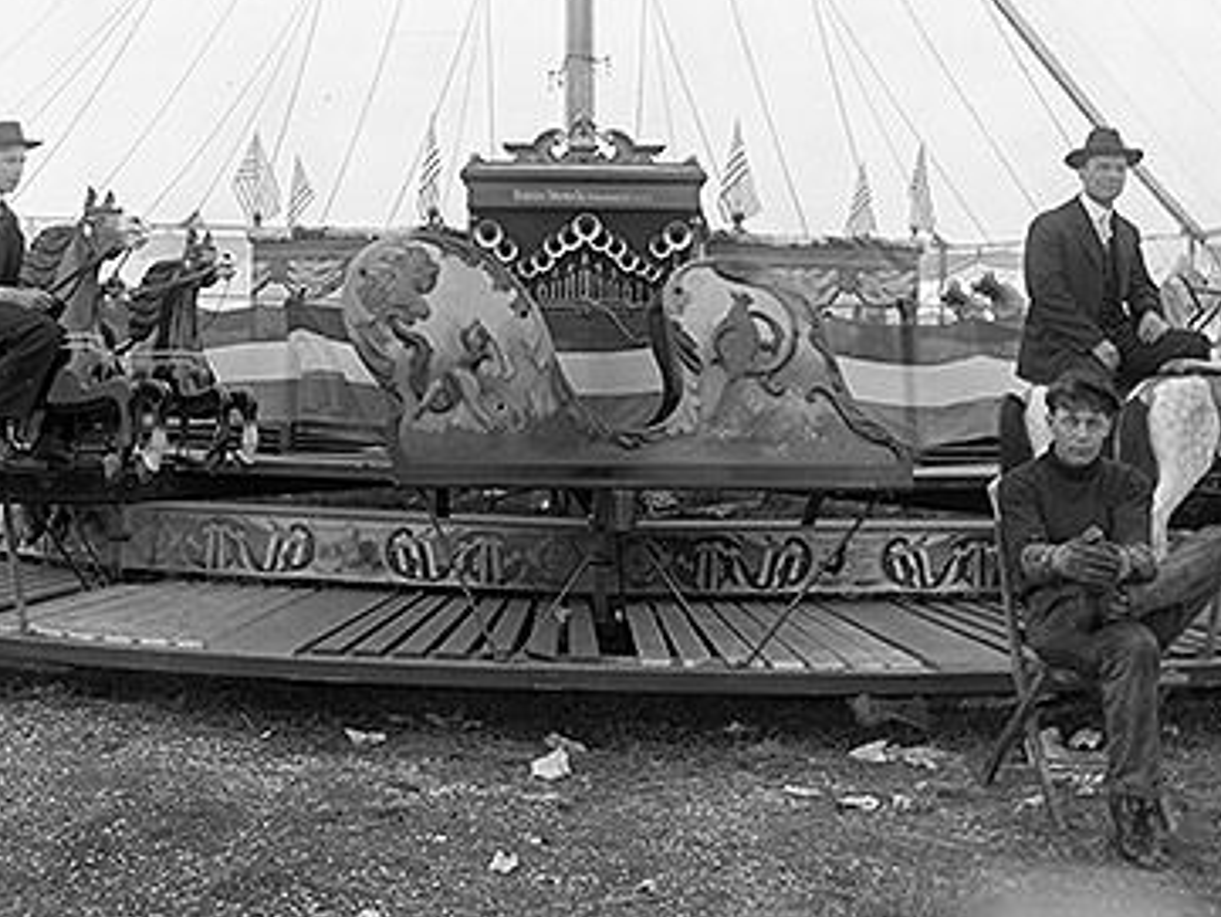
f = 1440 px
Prompt: If I'm looking through this camera, how far away is the man wearing hat located at (1104, 590), in feet? Answer in JSON.
Response: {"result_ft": 13.7}

